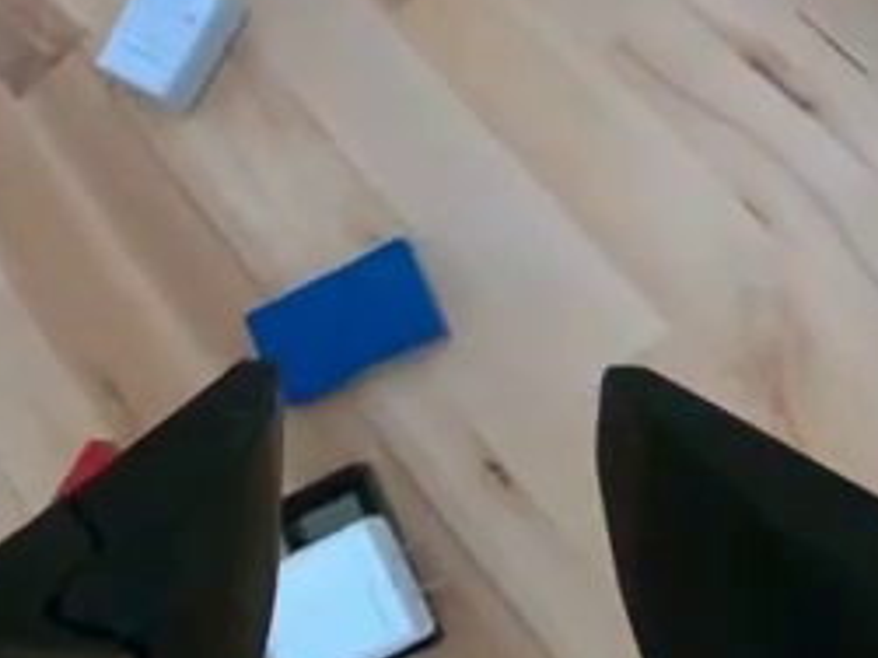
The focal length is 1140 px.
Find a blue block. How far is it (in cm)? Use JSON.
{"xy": [355, 316], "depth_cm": 38.2}
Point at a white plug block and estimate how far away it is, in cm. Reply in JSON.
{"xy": [355, 617], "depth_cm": 33.7}
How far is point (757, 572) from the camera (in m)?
0.074
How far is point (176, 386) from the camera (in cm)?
41.5
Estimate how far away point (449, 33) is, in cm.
41.2
